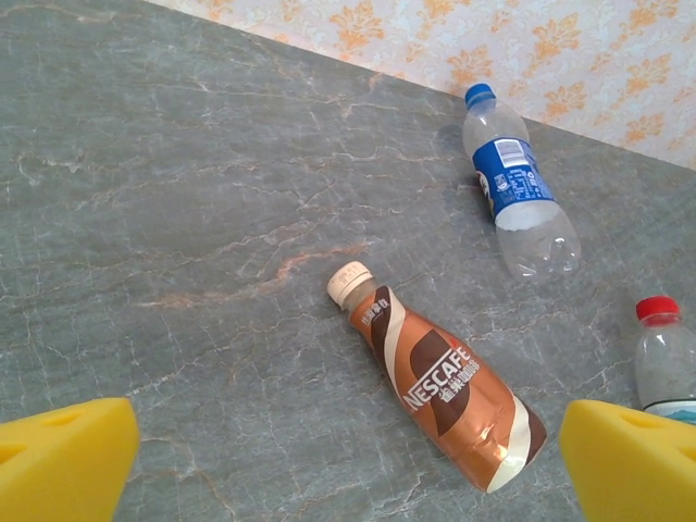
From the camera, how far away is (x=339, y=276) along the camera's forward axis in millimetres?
296

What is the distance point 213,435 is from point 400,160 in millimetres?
298

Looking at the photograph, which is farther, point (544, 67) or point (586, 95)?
point (586, 95)

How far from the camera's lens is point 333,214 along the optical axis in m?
0.357

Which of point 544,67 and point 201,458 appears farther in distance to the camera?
point 544,67

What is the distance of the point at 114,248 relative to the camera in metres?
0.277

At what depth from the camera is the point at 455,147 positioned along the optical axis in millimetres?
467

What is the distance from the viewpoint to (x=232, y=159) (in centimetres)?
34.8

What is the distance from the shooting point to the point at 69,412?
0.083 meters

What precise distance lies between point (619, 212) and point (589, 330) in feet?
0.678

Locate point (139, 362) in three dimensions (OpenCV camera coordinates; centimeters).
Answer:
(-11.9, 5.9, 24.9)

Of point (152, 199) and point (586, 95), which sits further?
point (586, 95)

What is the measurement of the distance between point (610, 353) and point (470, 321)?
0.153m

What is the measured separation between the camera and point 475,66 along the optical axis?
1.624 feet

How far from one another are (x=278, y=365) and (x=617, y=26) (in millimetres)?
506

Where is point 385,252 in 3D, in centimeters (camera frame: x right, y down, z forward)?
(3.6, -0.8, 35.7)

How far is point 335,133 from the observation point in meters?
0.409

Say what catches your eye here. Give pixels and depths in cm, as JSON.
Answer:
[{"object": "red cap", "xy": [657, 308], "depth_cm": 38.6}, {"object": "brown Nescafe bottle", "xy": [440, 378], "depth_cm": 25.4}, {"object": "blue label", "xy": [517, 196], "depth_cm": 38.3}]
